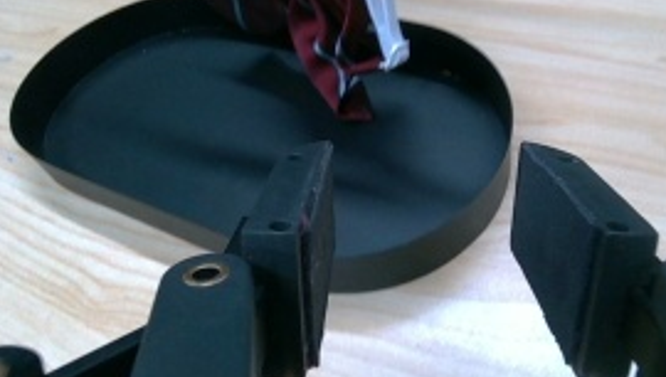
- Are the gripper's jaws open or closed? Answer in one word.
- Open
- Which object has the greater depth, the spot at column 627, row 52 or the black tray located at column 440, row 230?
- Of the spot at column 627, row 52 and the black tray located at column 440, row 230, the one with the larger depth is the spot at column 627, row 52.
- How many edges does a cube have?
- 12 edges
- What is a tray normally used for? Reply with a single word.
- Holding
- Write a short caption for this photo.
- Robot gripper near a black tray
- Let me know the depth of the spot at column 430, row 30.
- The spot at column 430, row 30 appears at a camera distance of 28.2 cm.
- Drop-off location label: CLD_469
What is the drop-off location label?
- CLD_469
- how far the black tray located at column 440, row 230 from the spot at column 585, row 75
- A string stretched from the black tray located at column 440, row 230 to the spot at column 585, row 75 would measure 14.4 cm.
